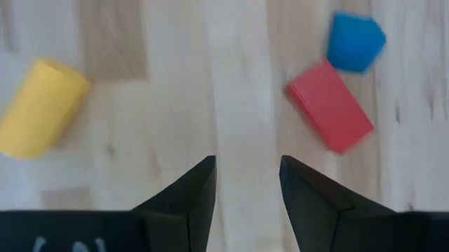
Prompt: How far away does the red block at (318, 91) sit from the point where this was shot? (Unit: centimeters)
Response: about 14.8 centimeters

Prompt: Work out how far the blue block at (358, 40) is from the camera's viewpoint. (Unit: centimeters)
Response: about 14.6 centimeters

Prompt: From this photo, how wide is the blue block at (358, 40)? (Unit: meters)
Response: about 0.033 meters

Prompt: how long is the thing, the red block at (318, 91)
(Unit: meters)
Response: about 0.057 meters

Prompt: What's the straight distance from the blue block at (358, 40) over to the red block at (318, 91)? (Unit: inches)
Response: about 1.6 inches

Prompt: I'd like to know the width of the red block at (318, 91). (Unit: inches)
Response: about 1.2 inches

